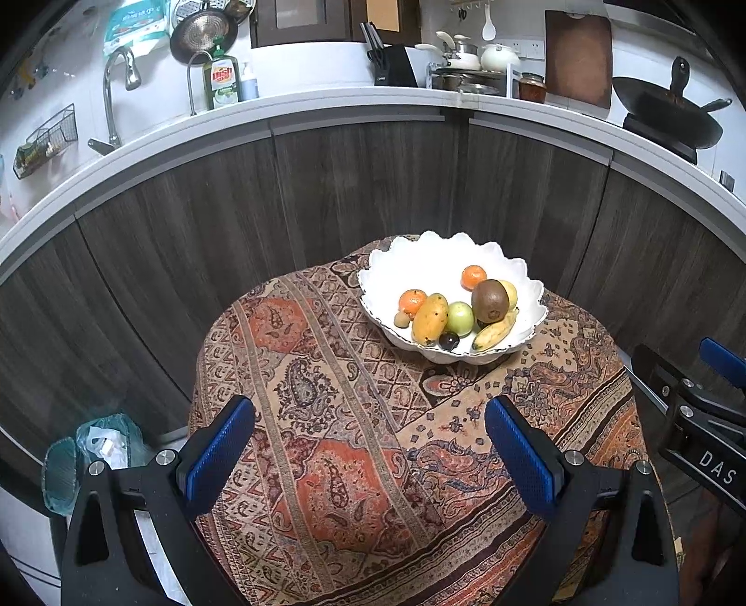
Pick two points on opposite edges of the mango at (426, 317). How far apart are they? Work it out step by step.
Physical size ≈ 4.3 cm
Opposite edges: (416, 312), (445, 327)
Size in the image = √((445 - 416)² + (327 - 312)²) = 33 px
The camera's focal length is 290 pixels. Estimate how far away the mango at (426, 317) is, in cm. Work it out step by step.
Distance from the camera = focal length · physical size / size in the image = 290 · 4.3 / 33 = 37.8 cm
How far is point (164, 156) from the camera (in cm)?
32.4
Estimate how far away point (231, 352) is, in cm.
39.6
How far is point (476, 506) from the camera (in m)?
0.23
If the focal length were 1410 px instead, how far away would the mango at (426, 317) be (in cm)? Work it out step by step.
Distance from the camera = focal length · physical size / size in the image = 1410 · 4.3 / 33 = 183.7 cm
